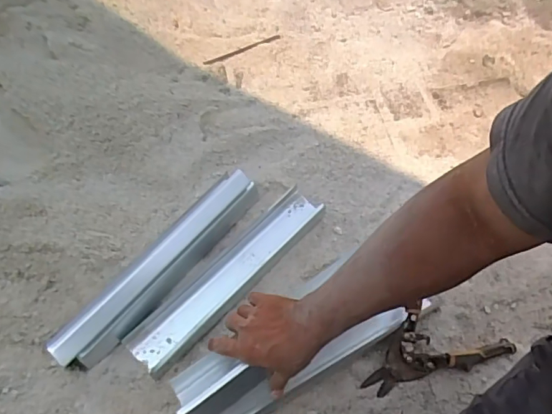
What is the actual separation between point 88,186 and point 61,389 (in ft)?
1.23

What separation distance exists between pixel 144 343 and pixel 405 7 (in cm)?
105.4

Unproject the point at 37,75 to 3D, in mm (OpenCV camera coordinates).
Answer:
(-477, -263, 960)

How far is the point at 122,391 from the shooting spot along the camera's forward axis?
668 mm

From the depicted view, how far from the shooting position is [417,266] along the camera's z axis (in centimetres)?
43.5

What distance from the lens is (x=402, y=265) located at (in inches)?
17.39

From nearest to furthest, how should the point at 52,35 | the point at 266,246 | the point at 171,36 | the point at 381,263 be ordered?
the point at 381,263
the point at 266,246
the point at 52,35
the point at 171,36

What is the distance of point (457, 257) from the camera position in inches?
16.30

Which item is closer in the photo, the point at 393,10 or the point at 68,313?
the point at 68,313

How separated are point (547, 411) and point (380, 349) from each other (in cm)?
37.0

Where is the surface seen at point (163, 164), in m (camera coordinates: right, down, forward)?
(-0.219, -0.083, 0.932)

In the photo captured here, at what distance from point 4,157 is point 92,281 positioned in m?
0.36

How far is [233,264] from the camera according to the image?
81.6 centimetres

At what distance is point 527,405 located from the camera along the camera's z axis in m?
0.40

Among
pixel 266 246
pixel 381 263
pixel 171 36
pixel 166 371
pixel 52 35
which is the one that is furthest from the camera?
pixel 171 36

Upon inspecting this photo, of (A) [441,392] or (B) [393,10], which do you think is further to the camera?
(B) [393,10]

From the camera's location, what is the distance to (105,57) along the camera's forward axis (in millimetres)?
1053

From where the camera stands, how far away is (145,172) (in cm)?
92.5

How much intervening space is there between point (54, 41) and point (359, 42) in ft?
2.33

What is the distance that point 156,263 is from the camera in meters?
0.75

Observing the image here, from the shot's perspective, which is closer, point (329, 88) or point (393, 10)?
point (329, 88)

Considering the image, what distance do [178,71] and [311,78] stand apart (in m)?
0.32

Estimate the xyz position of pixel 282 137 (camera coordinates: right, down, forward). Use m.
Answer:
(0.013, -0.146, 1.004)
